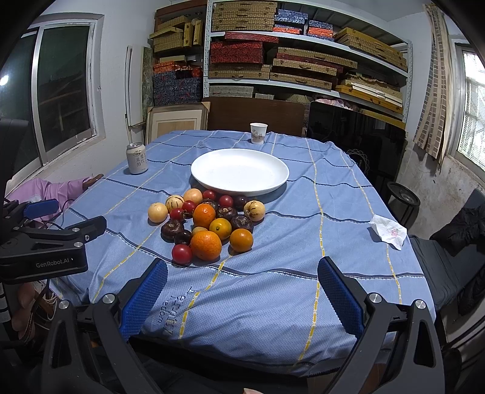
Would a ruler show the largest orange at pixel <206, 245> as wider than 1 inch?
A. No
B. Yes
B

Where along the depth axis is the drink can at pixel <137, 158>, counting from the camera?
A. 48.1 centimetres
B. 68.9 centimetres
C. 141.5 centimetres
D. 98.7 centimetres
A

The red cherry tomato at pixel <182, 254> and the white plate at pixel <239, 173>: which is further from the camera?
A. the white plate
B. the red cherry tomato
A

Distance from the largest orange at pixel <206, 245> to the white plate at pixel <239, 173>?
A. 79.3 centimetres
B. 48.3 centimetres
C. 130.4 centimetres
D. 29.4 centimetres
D

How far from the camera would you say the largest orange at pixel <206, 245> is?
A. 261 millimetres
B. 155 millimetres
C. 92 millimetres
A

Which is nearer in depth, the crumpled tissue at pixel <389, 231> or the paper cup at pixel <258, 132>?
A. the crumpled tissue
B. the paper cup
A

